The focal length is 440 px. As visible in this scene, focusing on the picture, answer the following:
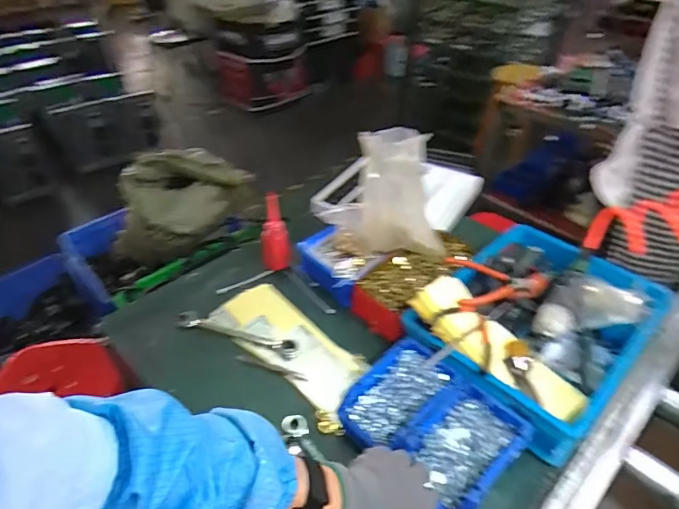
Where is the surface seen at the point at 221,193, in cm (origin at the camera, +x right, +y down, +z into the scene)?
(-39.3, -20.3, 145.2)

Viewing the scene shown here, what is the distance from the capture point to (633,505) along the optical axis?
98.1 cm

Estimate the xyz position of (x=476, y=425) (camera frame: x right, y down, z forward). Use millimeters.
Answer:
(183, 230, 603)

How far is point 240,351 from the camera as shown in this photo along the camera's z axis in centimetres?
73.7

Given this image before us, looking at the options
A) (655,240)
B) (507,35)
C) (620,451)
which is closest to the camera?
(620,451)

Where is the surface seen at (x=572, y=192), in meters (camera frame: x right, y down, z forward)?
(0.869, -0.231, 1.691)

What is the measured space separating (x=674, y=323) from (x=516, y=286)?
318 millimetres

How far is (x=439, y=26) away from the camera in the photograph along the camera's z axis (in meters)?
2.277

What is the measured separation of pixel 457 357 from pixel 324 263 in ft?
0.990

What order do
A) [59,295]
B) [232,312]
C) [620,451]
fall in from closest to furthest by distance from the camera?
[620,451] < [232,312] < [59,295]

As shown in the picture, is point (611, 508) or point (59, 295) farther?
point (59, 295)

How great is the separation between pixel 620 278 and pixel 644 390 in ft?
0.607

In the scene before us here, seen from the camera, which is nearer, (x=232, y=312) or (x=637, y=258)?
(x=232, y=312)

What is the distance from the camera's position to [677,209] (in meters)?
0.894

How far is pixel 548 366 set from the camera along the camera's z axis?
65.6cm

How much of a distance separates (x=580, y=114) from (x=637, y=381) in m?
1.087

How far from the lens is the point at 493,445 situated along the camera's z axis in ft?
1.907

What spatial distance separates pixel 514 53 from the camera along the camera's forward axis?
2366mm

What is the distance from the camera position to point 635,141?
3.122ft

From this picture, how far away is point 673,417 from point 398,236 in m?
0.528

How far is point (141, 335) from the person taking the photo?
0.762 meters

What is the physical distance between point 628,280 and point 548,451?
356mm

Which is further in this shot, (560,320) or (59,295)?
(59,295)
